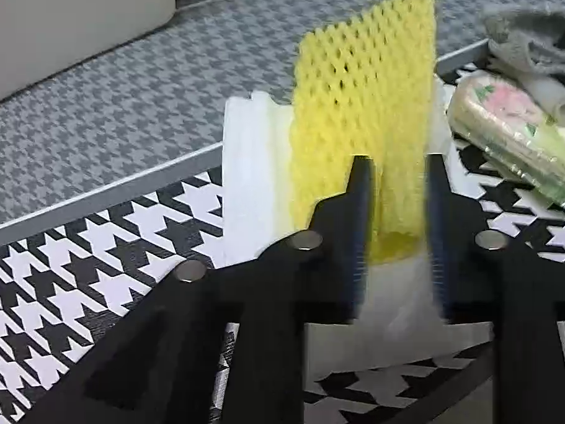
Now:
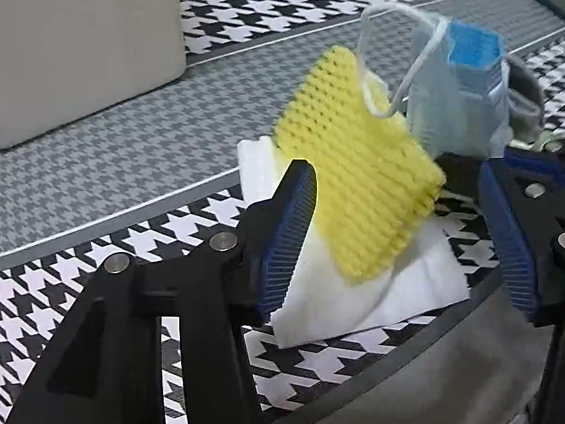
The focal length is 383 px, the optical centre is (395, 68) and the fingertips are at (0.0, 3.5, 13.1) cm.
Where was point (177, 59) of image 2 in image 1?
[165, 4]
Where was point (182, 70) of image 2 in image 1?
[171, 15]
